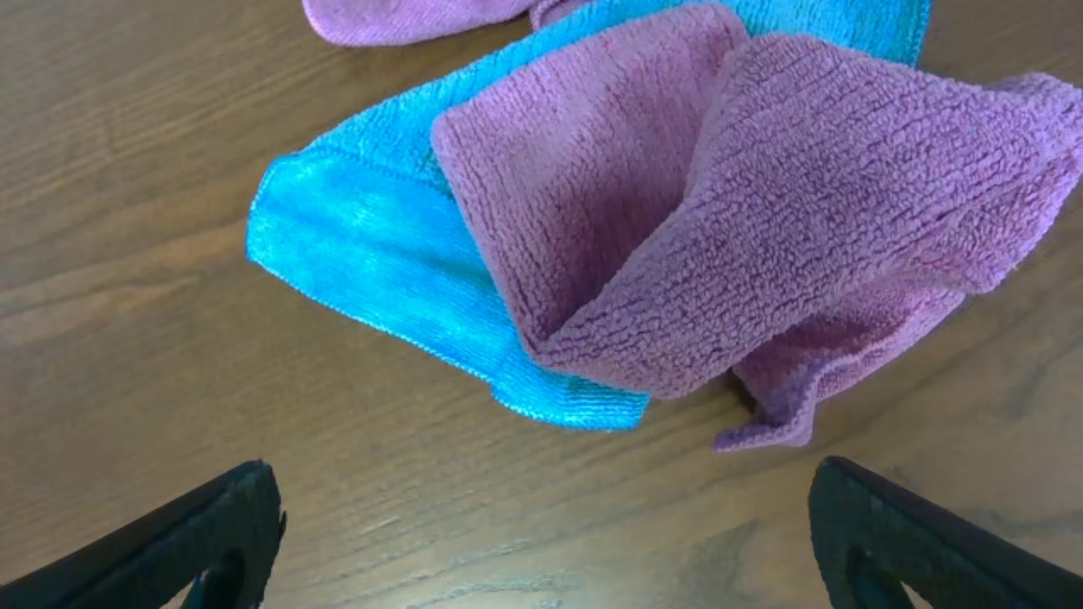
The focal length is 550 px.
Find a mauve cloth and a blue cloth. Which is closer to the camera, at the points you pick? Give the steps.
Mauve cloth: at (867, 195), depth ≈ 13.6 cm
Blue cloth: at (359, 235), depth ≈ 24.0 cm
Comparison: 13.6 < 24.0
Closer: mauve cloth
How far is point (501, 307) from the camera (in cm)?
22.3
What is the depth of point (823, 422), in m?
0.205
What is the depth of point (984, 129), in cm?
13.1
